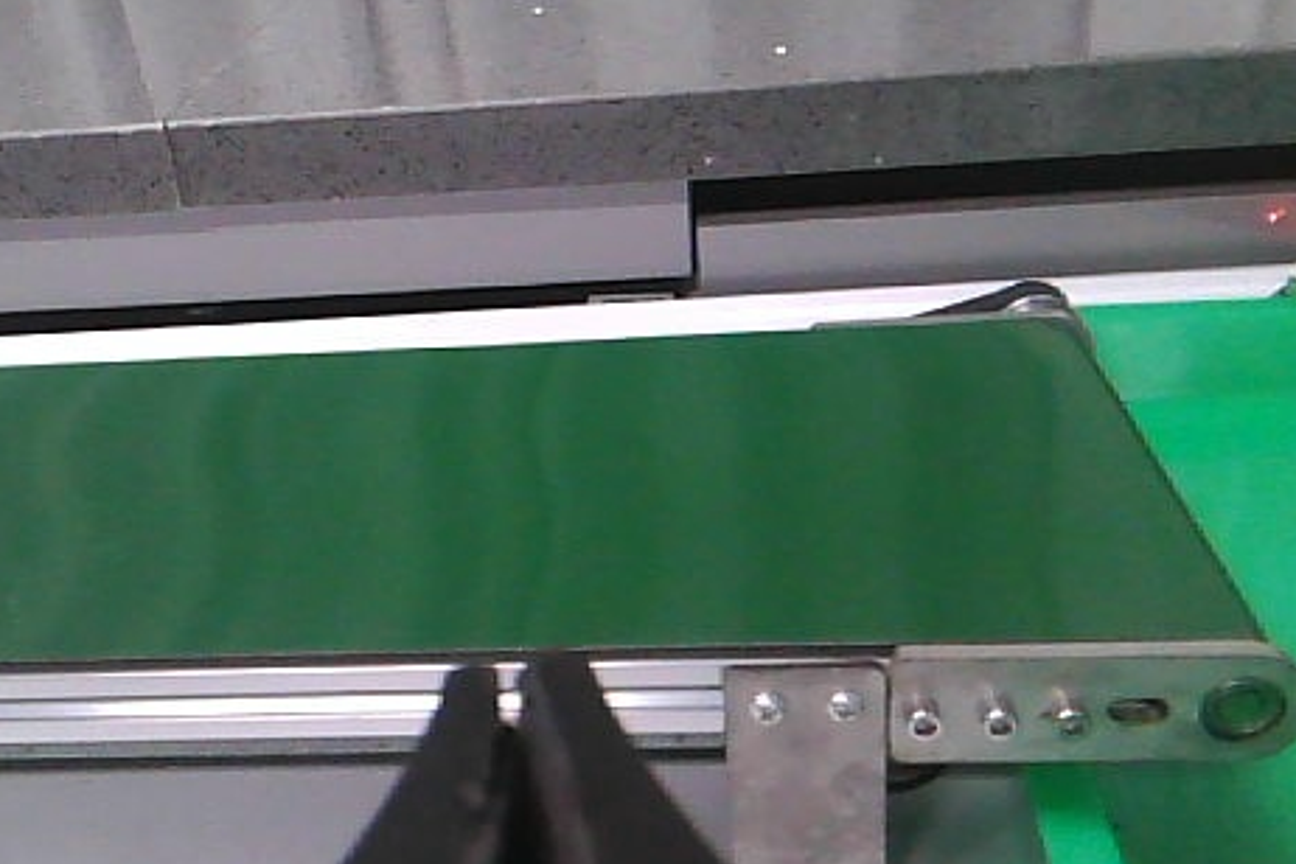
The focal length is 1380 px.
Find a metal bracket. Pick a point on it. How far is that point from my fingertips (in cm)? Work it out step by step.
Where the fingertips would meet: pixel (539, 767), depth ≈ 11.7 cm
Metal bracket: pixel (803, 722), depth ≈ 29.3 cm
Forward = object depth - fingertip depth = 29.3 - 11.7 = 17.6 cm
Right of the fingertips ≈ 6.0 cm
Down from the fingertips ≈ 3.9 cm
Straight-line distance = sqrt(forward^2 + right^2 + down^2) = sqrt(17.6^2 + 6.0^2 + 3.9^2) = 19.0 cm
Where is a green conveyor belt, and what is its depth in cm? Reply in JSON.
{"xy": [915, 478], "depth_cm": 34.2}
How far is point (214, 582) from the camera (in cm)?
33.2
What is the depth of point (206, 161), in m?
0.59
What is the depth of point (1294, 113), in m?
0.54
